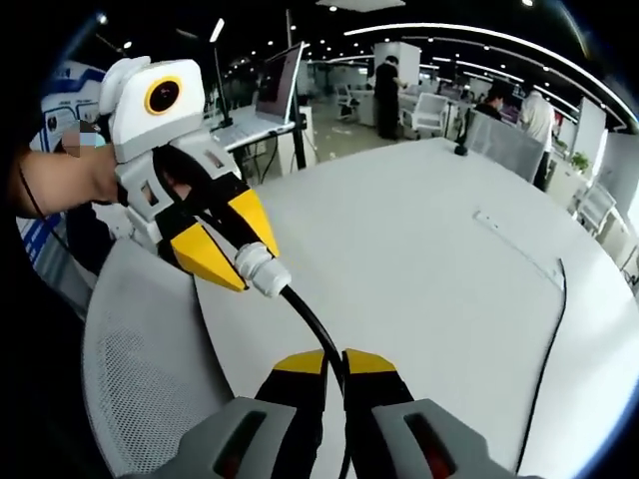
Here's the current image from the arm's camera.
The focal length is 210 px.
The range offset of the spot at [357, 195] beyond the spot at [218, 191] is 349 mm.
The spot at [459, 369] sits 199 mm from the camera.
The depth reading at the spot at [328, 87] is 4089 mm.
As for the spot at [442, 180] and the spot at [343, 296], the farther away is the spot at [442, 180].
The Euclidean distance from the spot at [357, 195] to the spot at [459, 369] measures 412 mm.
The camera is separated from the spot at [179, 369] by 193 mm.
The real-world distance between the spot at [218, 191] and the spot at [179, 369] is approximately 241 mm.
